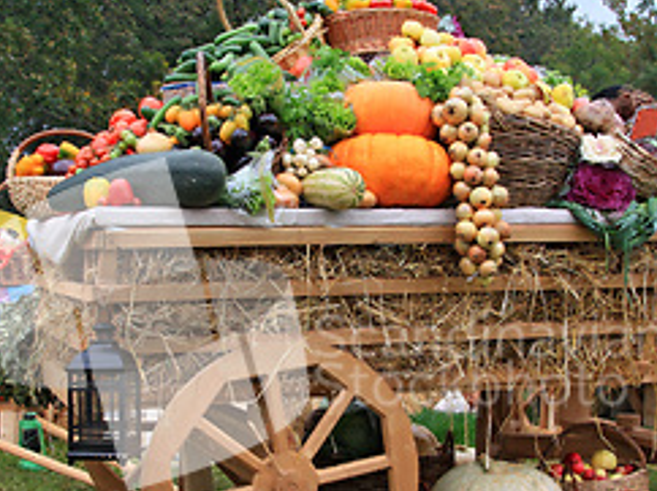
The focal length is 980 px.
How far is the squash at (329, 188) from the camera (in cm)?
376.4
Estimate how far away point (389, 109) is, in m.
4.016
